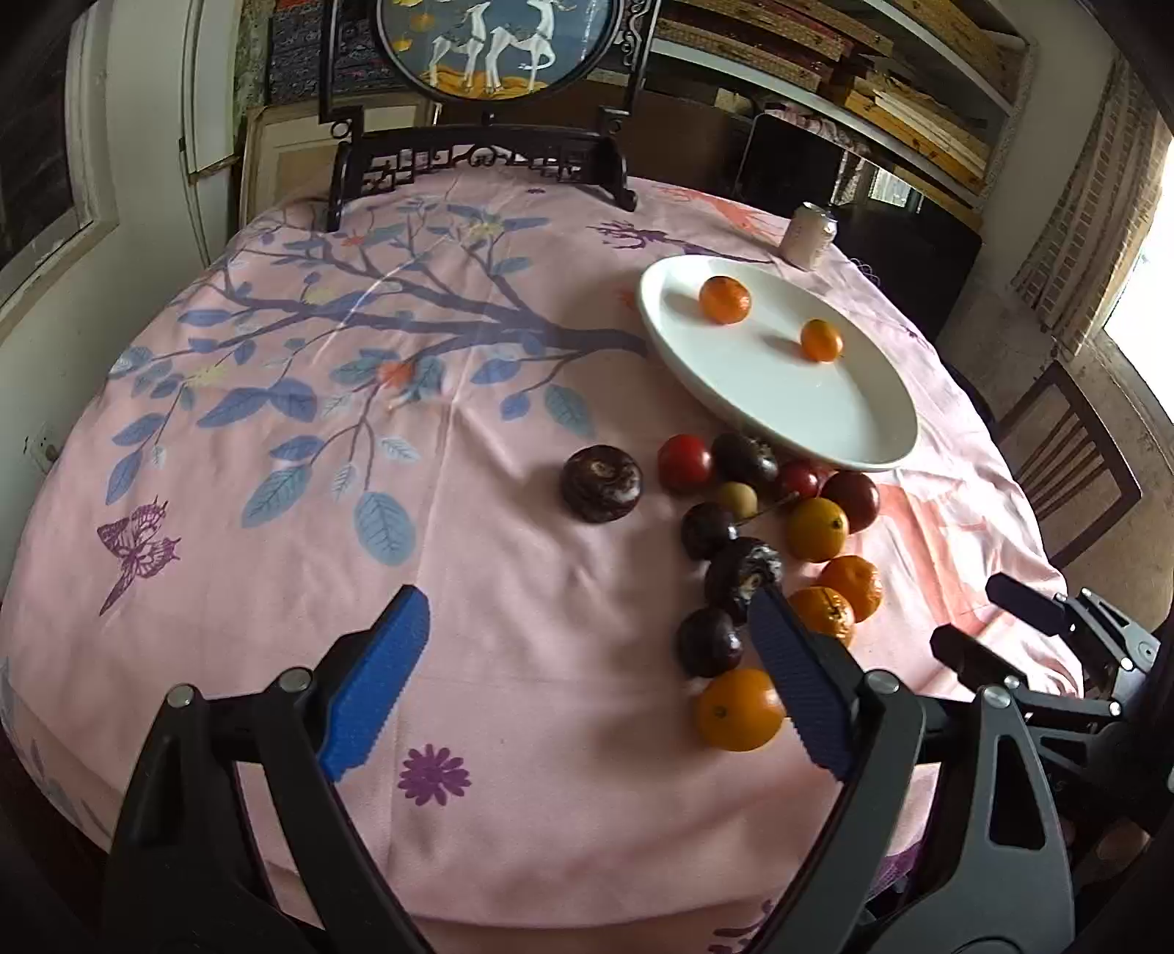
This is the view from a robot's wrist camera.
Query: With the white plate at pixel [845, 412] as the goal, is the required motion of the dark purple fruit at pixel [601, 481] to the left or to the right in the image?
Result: right
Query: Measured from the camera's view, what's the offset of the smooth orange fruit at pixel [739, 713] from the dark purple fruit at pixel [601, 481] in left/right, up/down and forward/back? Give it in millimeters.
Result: right 51 mm, down 86 mm and back 72 mm
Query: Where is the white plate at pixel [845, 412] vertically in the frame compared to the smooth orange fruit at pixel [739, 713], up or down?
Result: up
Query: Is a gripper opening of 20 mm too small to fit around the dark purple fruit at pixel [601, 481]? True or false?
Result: true
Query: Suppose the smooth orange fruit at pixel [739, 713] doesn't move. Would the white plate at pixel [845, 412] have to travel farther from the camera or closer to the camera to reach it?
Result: closer
